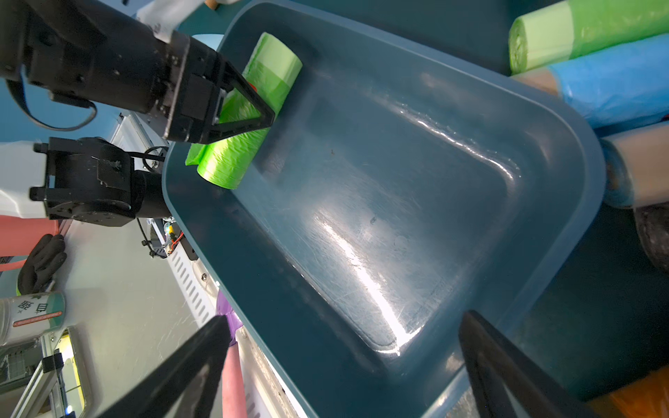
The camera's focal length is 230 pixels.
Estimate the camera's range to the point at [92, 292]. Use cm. Approximately 47.2 cm.
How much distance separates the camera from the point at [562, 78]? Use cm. Somewhere near 15.4 cm.
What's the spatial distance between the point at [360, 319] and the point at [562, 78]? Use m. About 0.236 m apart.
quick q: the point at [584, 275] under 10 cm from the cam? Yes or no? no
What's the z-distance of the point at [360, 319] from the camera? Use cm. It's roughly 23.2 cm from the lens.
